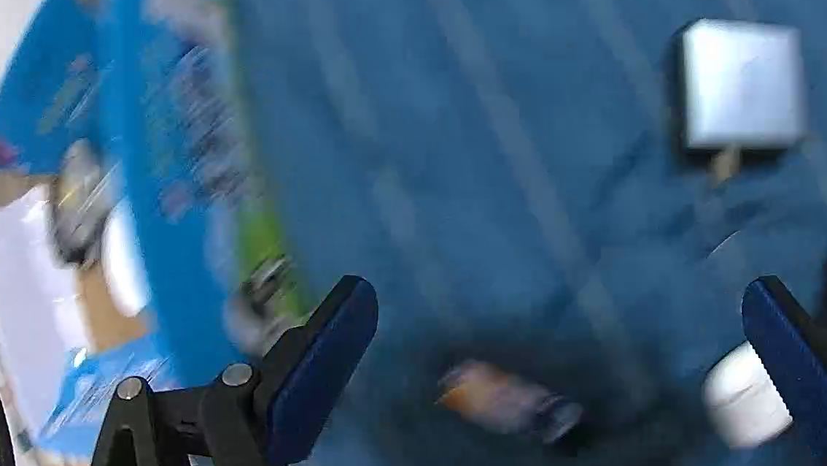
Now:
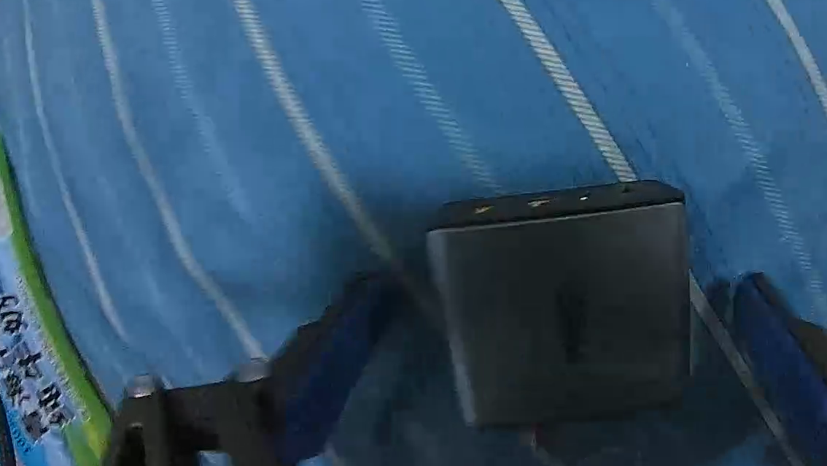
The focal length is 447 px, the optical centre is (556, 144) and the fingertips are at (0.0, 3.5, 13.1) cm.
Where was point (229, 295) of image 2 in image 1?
[506, 86]
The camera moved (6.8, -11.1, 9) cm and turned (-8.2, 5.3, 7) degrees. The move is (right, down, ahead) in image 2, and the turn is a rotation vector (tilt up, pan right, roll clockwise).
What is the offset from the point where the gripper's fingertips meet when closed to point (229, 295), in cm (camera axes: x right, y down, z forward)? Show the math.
Same point in image 1: (506, 86)
Lens distortion: too large to triangulate
Depth by eye ≈ 12.6 cm
Right of the camera ≈ -12.1 cm
Down from the camera ≈ 5.6 cm
From the fingertips = (right, down, depth) − fingertips = (-12.1, 5.6, 12.6) − (0.0, 3.5, 13.1) = (-12.1, 2.1, -0.5) cm
Would closing now pinch that exact spot? no
